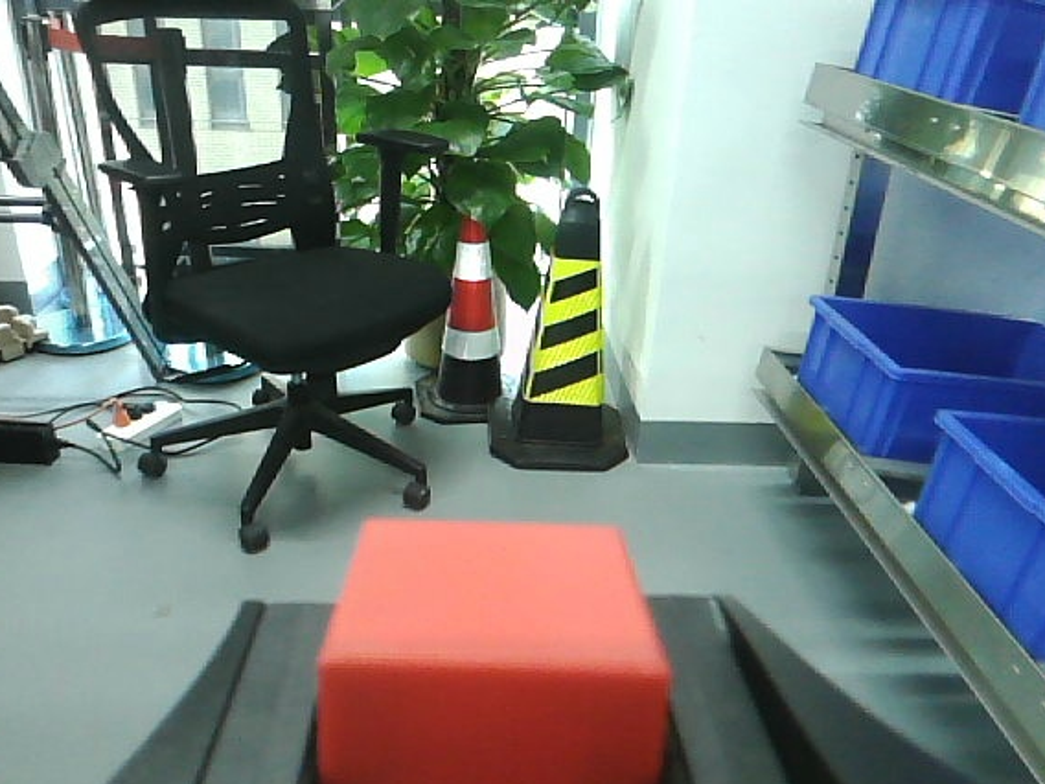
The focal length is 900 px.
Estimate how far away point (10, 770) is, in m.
1.320
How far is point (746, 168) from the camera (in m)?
1.843
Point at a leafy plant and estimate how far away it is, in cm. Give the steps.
Pixel: (459, 72)
Endpoints: (327, 60), (590, 166)
Apparent size = √((590 - 327)² + (166 - 60)²) = 284 px
Physical size ≈ 70.2 cm
Depth = focal length · physical size / apparent size = 900 · 70.2 / 284 = 222.5 cm
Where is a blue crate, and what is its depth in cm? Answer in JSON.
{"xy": [994, 492], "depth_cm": 117.2}
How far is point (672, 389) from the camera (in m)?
2.062
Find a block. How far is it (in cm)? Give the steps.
Pixel: (495, 676)
Endpoints: (319, 702), (668, 702)
Apparent size = 668 - 319 = 349 px
Physical size ≈ 3.3 cm
Depth = focal length · physical size / apparent size = 900 · 3.3 / 349 = 8.5 cm
